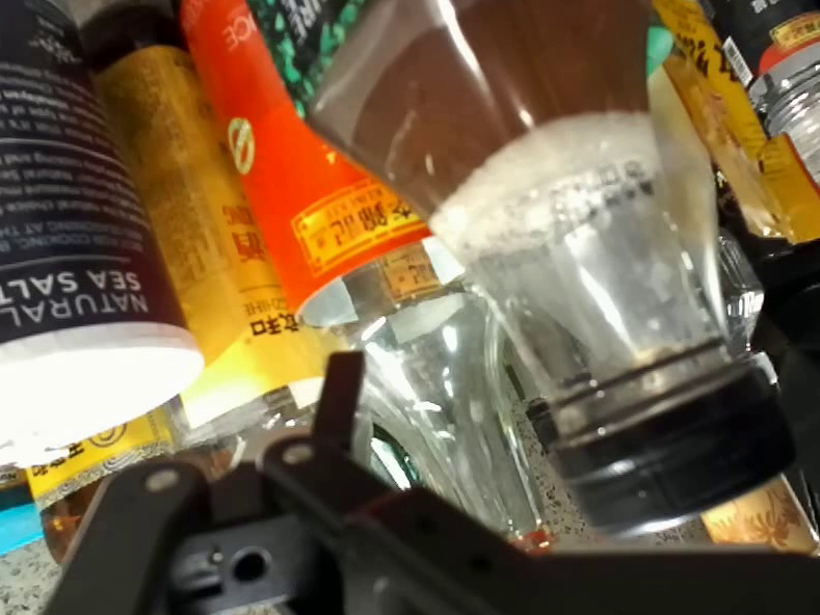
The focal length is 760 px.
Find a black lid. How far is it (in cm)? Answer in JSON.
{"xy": [651, 473], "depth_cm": 12.1}
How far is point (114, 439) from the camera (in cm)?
25.7
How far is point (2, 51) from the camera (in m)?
0.19
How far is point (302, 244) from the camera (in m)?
0.22
